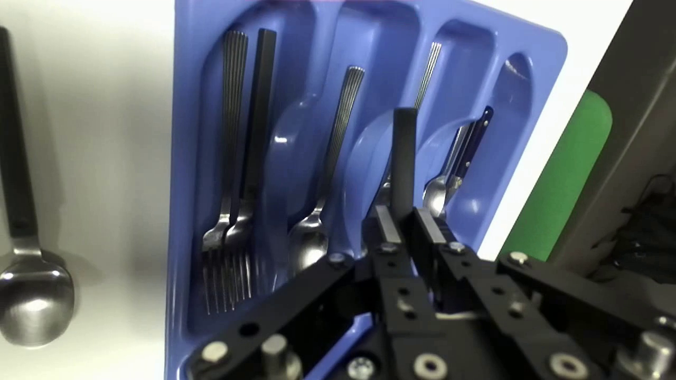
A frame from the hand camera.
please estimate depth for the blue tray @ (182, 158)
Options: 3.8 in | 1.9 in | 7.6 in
7.6 in

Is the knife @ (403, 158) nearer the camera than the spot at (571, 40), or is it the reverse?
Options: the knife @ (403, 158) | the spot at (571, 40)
the knife @ (403, 158)

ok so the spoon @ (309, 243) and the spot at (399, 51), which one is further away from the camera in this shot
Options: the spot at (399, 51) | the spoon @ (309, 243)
the spoon @ (309, 243)

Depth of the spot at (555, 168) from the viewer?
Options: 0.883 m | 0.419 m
0.419 m

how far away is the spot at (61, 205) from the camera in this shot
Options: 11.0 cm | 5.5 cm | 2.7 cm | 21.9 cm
21.9 cm

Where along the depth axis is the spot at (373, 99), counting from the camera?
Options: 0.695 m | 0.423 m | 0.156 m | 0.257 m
0.257 m

